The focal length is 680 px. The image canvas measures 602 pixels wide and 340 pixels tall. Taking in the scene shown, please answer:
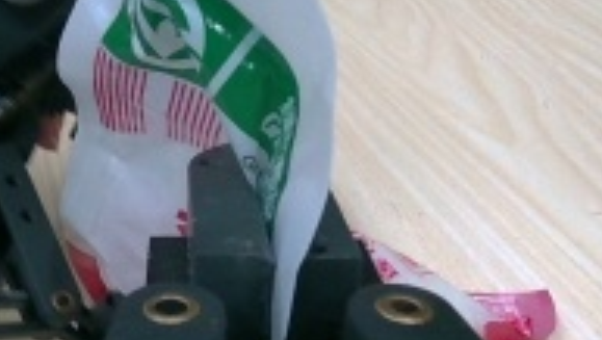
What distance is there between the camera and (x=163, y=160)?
11.1 cm

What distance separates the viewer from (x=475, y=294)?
0.244 meters

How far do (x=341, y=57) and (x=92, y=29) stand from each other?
0.820ft

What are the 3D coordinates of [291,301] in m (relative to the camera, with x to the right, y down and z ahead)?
(-0.001, 0.015, 0.081)

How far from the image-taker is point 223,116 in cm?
9.6

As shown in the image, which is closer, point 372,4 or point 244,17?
point 244,17

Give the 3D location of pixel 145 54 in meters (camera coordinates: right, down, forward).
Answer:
(-0.022, -0.017, 0.095)

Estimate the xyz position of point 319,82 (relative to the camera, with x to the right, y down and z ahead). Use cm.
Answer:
(0.2, -1.0, 7.7)

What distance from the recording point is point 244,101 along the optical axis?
0.298 feet

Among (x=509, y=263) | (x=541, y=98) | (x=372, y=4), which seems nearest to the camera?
(x=509, y=263)

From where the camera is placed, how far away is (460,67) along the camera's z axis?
32.8cm

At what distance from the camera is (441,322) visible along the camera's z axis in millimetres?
73

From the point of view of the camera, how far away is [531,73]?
323mm

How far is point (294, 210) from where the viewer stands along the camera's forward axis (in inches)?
3.22

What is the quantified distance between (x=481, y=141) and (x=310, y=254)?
0.744ft

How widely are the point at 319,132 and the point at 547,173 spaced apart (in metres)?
0.225

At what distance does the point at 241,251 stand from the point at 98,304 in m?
0.112

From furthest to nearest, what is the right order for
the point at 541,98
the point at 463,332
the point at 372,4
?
the point at 372,4
the point at 541,98
the point at 463,332

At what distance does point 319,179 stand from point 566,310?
0.626ft

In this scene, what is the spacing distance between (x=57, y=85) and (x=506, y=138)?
19.1 centimetres

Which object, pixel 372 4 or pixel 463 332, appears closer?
pixel 463 332

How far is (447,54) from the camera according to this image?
335 mm

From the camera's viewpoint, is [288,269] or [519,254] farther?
[519,254]
